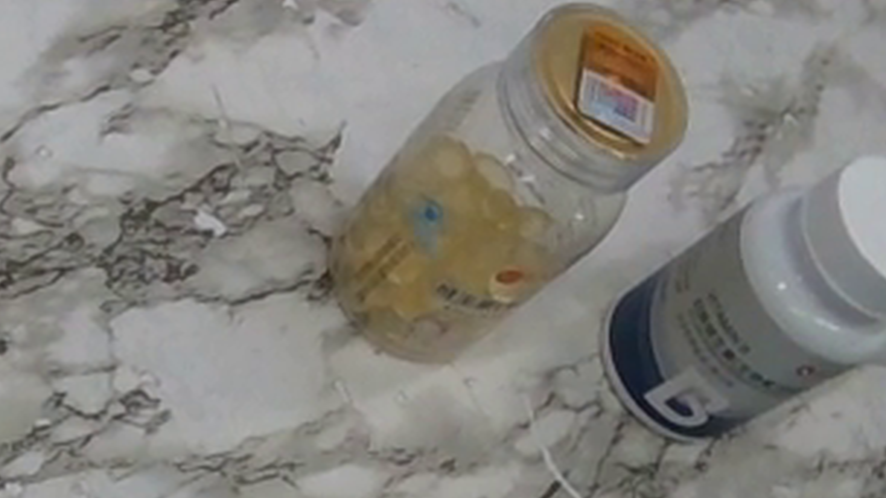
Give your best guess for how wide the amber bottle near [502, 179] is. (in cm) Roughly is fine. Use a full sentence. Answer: From the image, the width of the amber bottle near [502, 179] is estimated at 5 centimeters.
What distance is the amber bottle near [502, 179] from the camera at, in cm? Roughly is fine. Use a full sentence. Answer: Relative to the camera, the amber bottle near [502, 179] sits at a depth of 25 centimeters.
